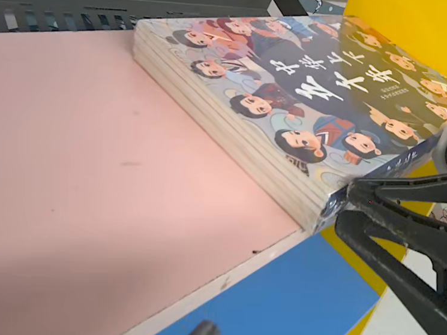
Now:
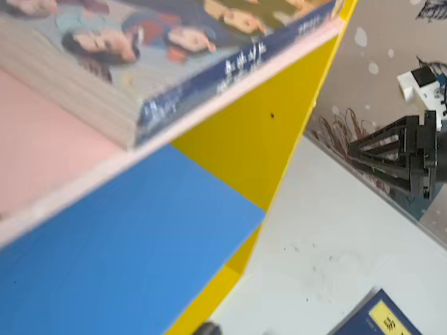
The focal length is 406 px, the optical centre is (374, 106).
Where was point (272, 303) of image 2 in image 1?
out of view
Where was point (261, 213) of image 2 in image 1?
[376, 296]
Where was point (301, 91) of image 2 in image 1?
hidden
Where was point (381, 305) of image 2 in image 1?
out of view
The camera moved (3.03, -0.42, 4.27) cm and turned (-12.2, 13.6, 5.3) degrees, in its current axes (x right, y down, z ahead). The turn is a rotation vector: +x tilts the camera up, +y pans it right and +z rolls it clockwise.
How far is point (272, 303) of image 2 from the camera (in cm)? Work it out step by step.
Match in image 1: out of view, so can't triangulate
Depth ≈ 57.6 cm
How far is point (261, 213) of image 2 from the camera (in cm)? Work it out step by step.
Match in image 1: (376, 296)
Lens distortion: small, but non-square pixels can throw off triangulation
Depth ≈ 50.2 cm
